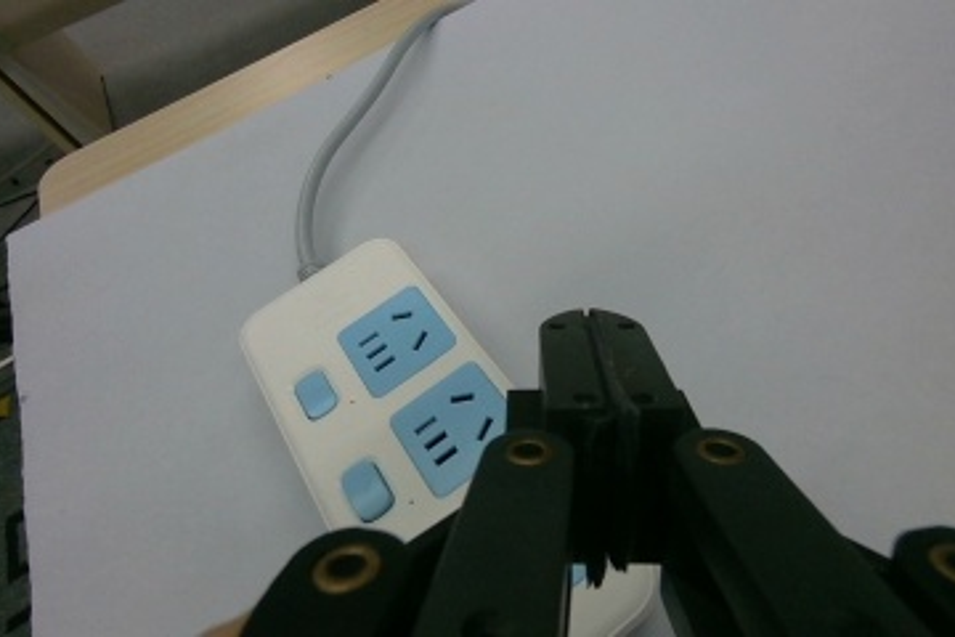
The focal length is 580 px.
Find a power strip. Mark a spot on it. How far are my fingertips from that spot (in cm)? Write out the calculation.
Where the fingertips would meet: pixel (590, 357), depth ≈ 11.4 cm
Power strip: pixel (378, 399), depth ≈ 19.1 cm
Forward = object depth − fingertip depth = 19.1 − 11.4 = 7.7 cm
Right of the fingertips ≈ -6.4 cm
Down from the fingertips ≈ 1.9 cm
Straight-line distance = √(forward² + right² + down²) = √(7.7² + (-6.4)² + 1.9²) = 10.2 cm
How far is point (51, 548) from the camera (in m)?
0.214
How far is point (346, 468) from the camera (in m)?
0.179
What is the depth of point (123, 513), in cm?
21.7
